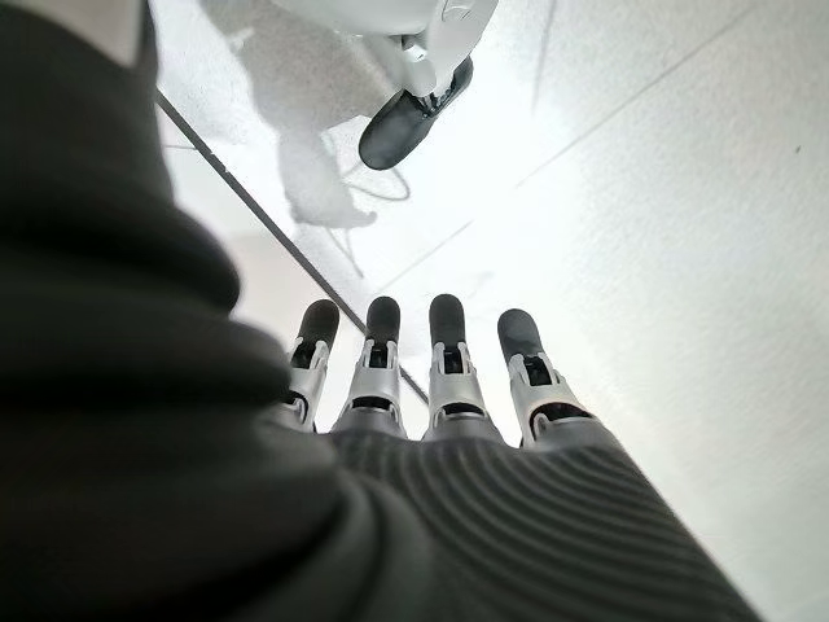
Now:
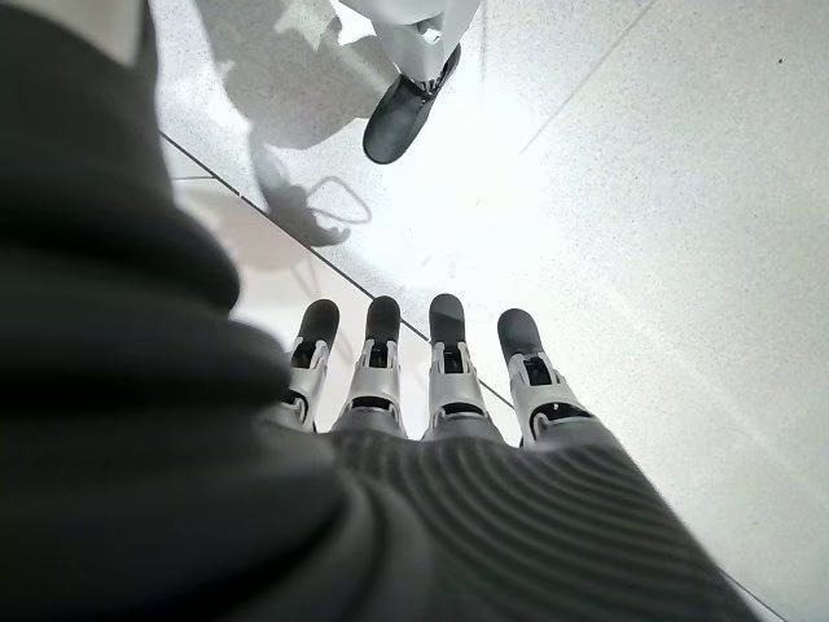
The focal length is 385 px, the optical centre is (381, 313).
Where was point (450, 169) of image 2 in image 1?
[442, 189]
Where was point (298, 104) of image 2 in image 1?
[302, 92]
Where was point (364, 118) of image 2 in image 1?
[367, 118]
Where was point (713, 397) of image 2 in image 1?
[661, 469]
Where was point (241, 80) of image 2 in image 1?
[249, 56]
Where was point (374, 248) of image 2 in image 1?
[353, 252]
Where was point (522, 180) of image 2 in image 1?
[512, 216]
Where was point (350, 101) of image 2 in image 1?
[353, 100]
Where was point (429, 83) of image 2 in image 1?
[430, 99]
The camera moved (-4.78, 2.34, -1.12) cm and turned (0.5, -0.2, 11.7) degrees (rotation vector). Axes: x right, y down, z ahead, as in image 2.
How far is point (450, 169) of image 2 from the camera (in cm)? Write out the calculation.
Same point in image 1: (442, 189)
Lens distortion: small
With the camera's turn undone = (442, 189) rotated by (-0.5, 0.2, -11.7) degrees = (417, 183)
Shift in x = 417 - 450 = -33 px
Pixels from centre = 417 - 381 = 36 px
Depth = (focal length × move right - pixels from centre × move ahead) / shift = (385 × (-4.78) - 36 × (-1.12)) / (-33) = (-1840.3 - (-40.32)) / (-33) = -1799.98 / (-33) = 54.5 cm
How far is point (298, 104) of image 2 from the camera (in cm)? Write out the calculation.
Same point in image 1: (302, 92)
Lens distortion: small
With the camera's turn undone = (302, 92) rotated by (-0.5, 0.2, -11.7) degrees = (261, 117)
Shift in x = 261 - 298 = -37 px
Pixels from centre = 261 - 381 = -120 px
Depth = (focal length × move right - pixels from centre × move ahead) / shift = (385 × (-4.78) - (-120) × (-1.12)) / (-37) = (-1840.3 - 134.4) / (-37) = -1974.7 / (-37) = 53.4 cm
